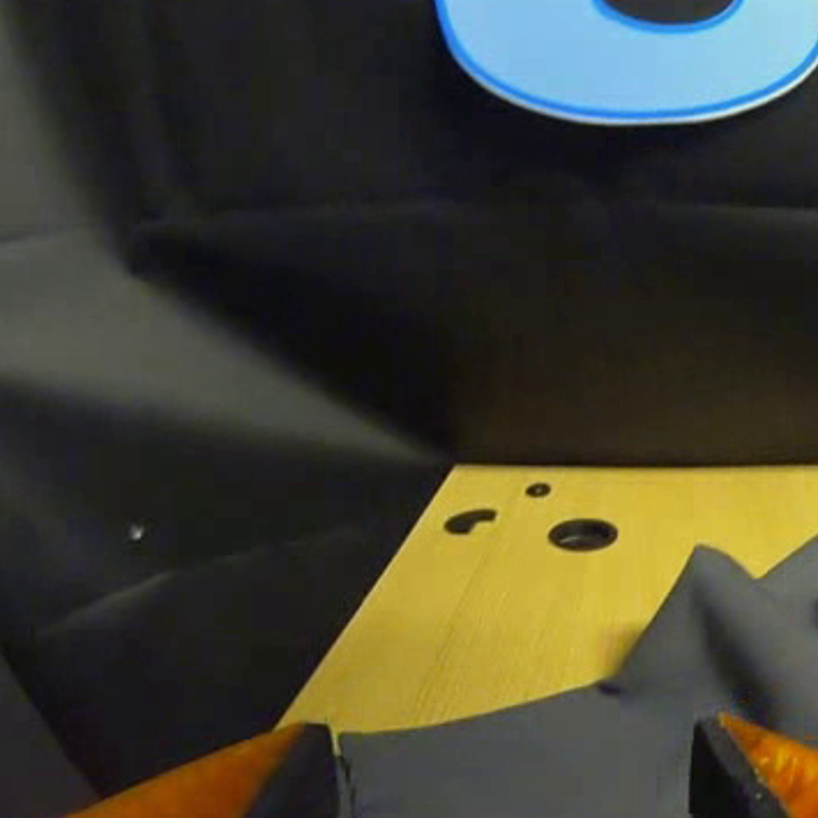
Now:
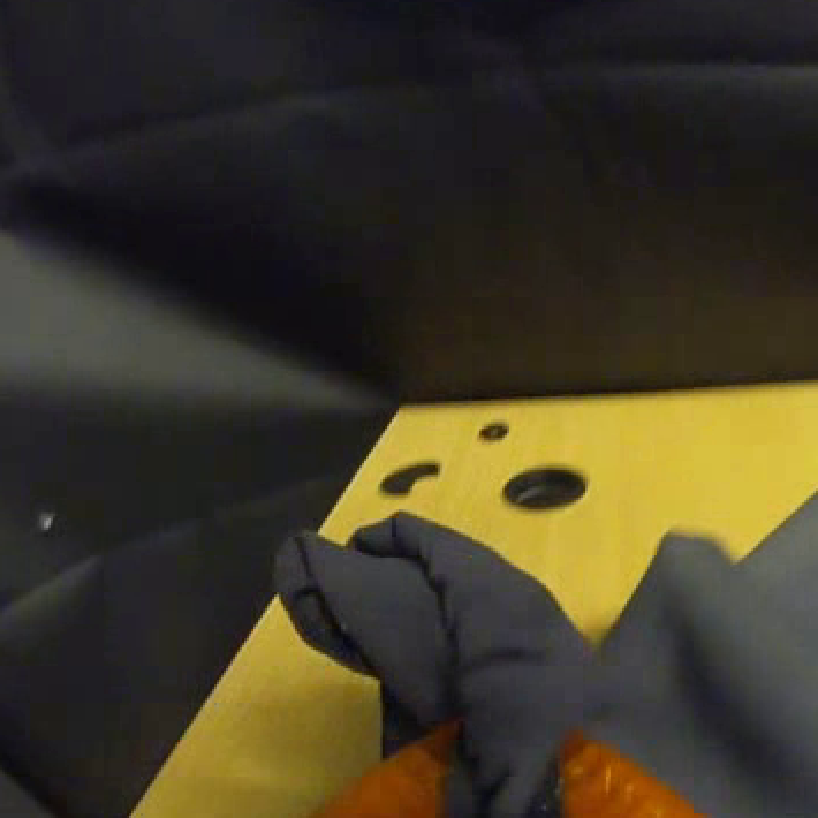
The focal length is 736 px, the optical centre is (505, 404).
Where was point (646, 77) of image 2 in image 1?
[693, 212]
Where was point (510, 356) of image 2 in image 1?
[552, 430]
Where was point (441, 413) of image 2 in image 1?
[492, 473]
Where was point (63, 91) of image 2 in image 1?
[212, 164]
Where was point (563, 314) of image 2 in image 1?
[604, 396]
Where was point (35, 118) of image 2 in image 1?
[182, 183]
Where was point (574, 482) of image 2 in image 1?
[607, 532]
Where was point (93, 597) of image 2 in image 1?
[165, 604]
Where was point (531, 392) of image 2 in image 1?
[567, 461]
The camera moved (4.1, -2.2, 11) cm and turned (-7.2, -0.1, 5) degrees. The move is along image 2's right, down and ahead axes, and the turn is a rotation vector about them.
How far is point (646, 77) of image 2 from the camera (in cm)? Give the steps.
In image 1: (693, 212)
Lens distortion: too large to triangulate
Depth ≈ 37.2 cm
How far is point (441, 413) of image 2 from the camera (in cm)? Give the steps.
In image 1: (492, 473)
Lens distortion: too large to triangulate
Depth ≈ 60.4 cm
